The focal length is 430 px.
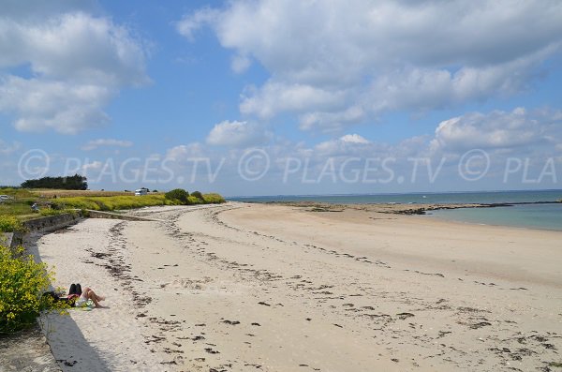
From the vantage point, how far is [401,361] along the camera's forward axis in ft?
21.0

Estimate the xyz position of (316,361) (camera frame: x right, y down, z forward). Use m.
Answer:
(0.51, 2.53, 6.26)

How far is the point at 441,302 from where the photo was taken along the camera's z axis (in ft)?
32.0

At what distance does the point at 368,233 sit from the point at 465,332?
1909 centimetres

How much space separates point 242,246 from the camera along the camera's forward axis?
19172mm

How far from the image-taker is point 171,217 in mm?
38094

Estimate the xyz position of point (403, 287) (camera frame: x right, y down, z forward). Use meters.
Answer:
(3.19, 2.64, 11.31)

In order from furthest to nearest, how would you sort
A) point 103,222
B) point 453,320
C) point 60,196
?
point 60,196 → point 103,222 → point 453,320

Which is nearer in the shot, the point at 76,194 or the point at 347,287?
the point at 347,287

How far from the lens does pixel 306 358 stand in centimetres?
634

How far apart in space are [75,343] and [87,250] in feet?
35.4

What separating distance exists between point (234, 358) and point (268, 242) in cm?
1492

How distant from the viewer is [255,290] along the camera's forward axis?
35.0ft

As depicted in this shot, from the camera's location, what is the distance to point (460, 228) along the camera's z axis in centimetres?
3241

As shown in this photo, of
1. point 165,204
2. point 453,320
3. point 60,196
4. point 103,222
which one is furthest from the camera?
point 165,204

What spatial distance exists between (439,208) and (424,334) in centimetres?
7471

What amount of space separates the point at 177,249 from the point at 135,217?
1872 cm

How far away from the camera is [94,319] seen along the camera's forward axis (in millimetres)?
7586

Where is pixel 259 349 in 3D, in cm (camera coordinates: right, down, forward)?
(-32, 250, 660)

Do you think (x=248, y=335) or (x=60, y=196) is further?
(x=60, y=196)

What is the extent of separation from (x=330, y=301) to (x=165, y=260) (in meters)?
7.09

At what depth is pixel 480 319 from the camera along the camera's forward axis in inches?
333

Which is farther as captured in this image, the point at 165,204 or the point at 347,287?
the point at 165,204
